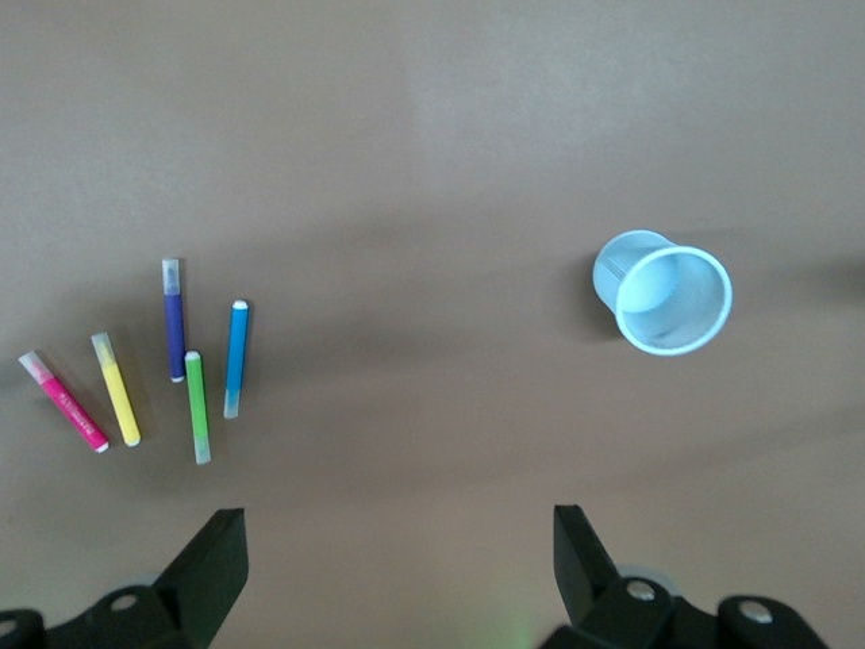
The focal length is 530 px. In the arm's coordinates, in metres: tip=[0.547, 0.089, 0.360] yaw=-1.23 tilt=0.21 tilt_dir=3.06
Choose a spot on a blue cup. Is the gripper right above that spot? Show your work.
Blue cup: at (668, 291)
Spot straight below the gripper: (452, 275)
Offset right in the picture ≈ 0.206 m
Offset up in the picture ≈ -0.014 m
Picture right, in the arm's axes = (cos(yaw), sin(yaw)) = (cos(-1.23), sin(-1.23)) = (0.334, -0.942)
Picture up, in the arm's axes = (-sin(yaw), cos(yaw)) = (0.942, 0.334)
Move = offset right × picture right + offset up × picture up = 0.206 × (0.334, -0.942) + (-0.014) × (0.942, 0.334) = (0.056, -0.199) m
New position = tip + move = (0.547, 0.089) + (0.056, -0.199) = (0.603, -0.110) m
Distance to move = √(0.056² + (-0.199)²) = 0.207 m
Lined up (within 0.02 m)? 0.207 ≥ 0.02, so no
